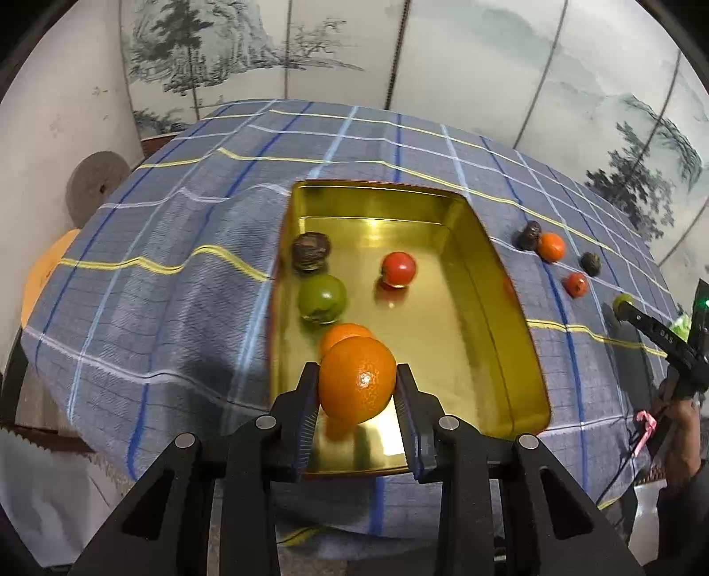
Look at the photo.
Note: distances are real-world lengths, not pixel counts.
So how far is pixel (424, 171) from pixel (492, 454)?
Around 38.9 cm.
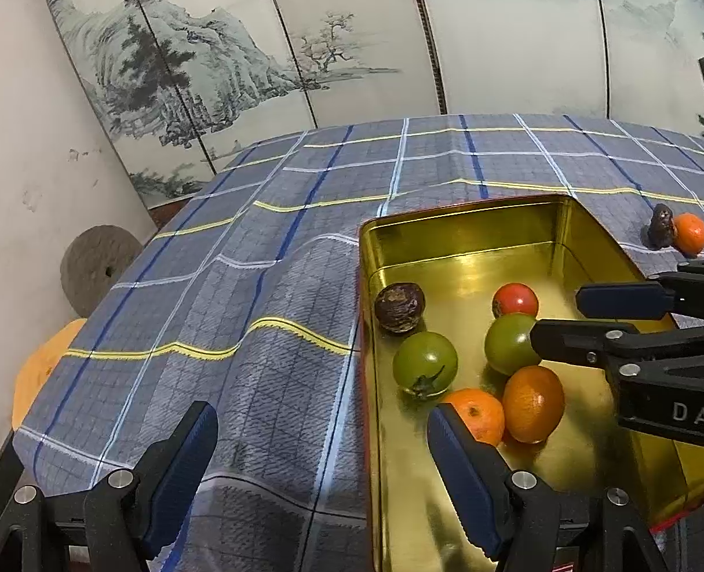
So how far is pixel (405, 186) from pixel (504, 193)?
Around 11.6 cm.
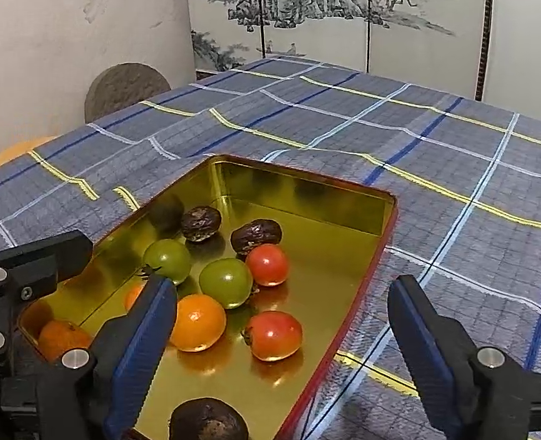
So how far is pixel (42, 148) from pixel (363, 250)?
Around 49.4 cm.
